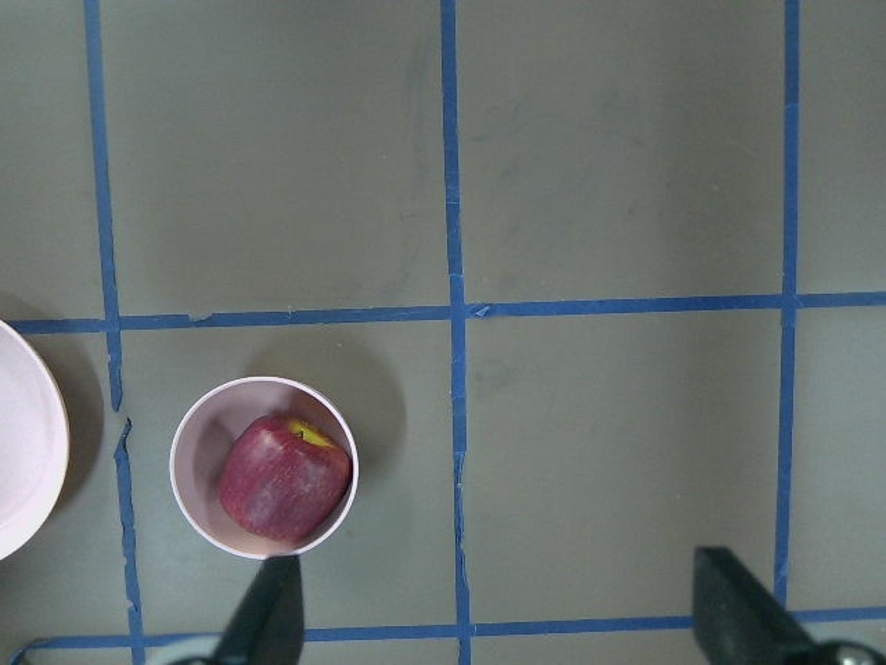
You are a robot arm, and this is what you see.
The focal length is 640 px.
In the photo, the bowl at pixel (x=219, y=416) is found to the left of the gripper.
The along-axis distance from the fingertips to the bowl at pixel (x=219, y=416) works out to 27.7 centimetres.
